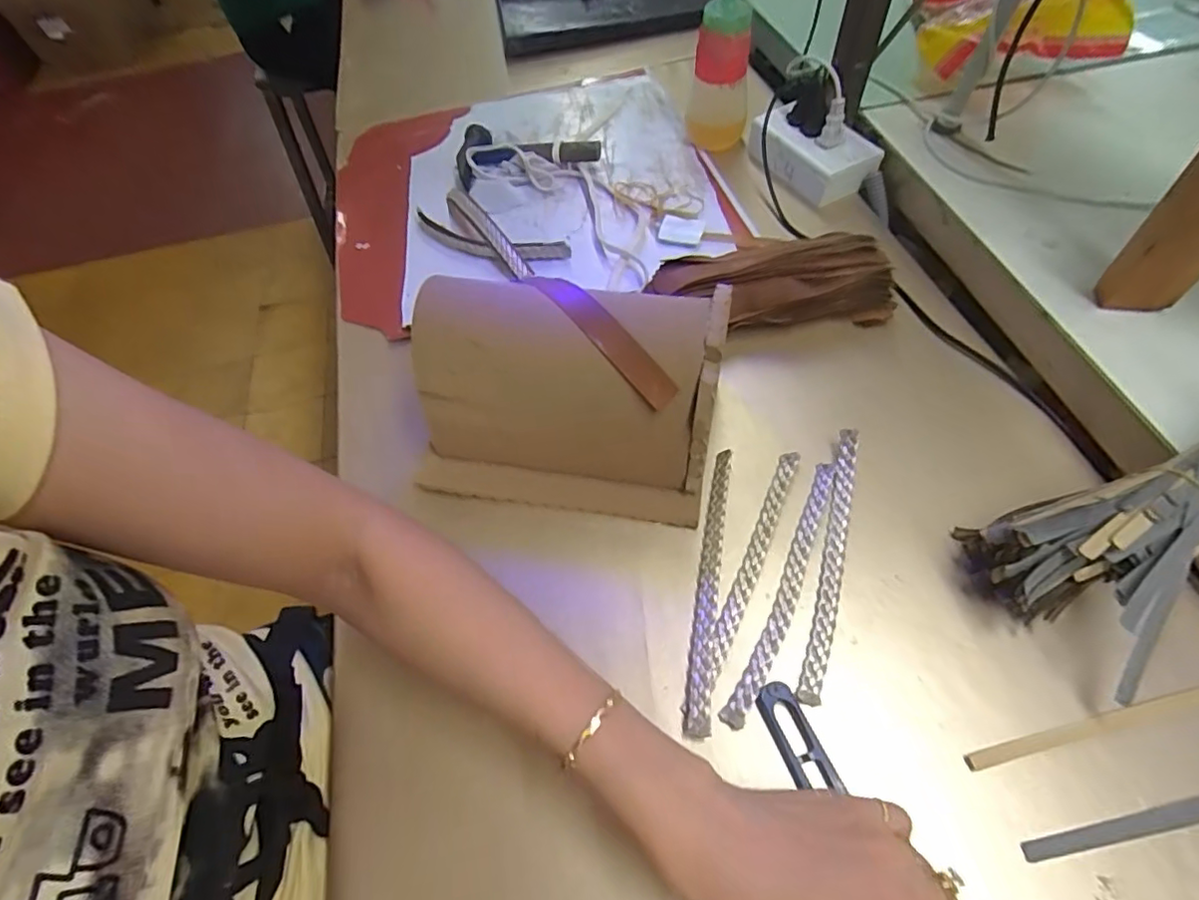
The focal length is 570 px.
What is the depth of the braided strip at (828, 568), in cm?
37.0
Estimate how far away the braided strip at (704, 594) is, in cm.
36.7
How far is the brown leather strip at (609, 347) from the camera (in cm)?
35.7
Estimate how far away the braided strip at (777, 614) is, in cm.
36.5
